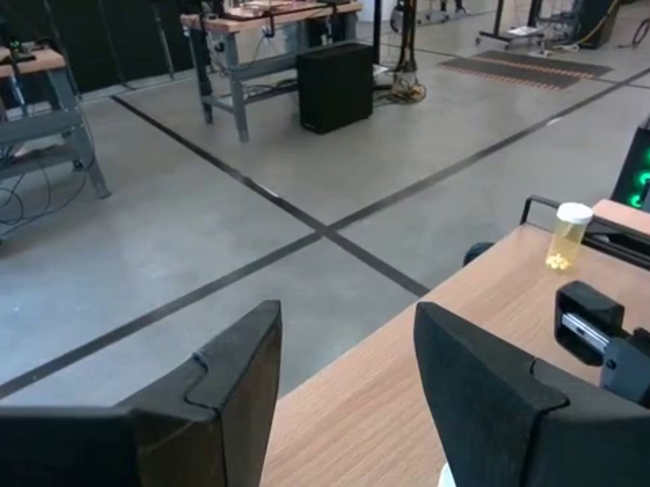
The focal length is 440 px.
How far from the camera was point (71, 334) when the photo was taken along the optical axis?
1.718m

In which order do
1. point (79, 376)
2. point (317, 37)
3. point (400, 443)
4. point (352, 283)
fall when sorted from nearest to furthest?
point (400, 443) → point (79, 376) → point (352, 283) → point (317, 37)

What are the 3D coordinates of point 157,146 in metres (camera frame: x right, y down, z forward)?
(-1.263, -0.731, 3.281)

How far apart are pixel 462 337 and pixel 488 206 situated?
8.098ft

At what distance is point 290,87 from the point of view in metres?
3.415

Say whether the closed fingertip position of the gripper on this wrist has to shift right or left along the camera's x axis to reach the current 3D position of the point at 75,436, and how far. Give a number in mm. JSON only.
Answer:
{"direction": "left", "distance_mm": 27}

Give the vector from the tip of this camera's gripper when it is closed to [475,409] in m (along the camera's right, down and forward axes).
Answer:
(0.018, 0.008, -0.035)

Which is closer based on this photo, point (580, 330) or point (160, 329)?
point (580, 330)

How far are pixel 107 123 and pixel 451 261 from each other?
10.478ft

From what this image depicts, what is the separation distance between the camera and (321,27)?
3573 millimetres

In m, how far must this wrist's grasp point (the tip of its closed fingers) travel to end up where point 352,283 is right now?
1.811

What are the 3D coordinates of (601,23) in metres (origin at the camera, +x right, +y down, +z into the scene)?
(2.941, -2.338, 4.690)

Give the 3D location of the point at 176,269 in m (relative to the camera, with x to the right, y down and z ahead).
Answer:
(-0.697, 0.124, 2.042)

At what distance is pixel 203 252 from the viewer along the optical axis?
2.146 m

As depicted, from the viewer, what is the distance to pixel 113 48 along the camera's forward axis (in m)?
4.152

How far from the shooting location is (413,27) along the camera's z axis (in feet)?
14.130

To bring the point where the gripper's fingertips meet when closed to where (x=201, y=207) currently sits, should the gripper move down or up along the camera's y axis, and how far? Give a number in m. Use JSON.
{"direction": "up", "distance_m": 0.226}

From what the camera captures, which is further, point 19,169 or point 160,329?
point 19,169

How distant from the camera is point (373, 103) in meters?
3.521

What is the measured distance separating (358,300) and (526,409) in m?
1.763

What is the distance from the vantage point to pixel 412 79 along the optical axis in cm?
404.7

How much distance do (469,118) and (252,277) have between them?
236.7 centimetres

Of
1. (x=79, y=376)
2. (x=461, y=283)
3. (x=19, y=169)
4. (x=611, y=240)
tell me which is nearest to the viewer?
(x=461, y=283)

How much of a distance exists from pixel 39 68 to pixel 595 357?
8.420 feet

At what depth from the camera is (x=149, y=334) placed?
5.602 feet

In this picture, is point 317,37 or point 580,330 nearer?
point 580,330

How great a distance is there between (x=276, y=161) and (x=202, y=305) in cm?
140.0
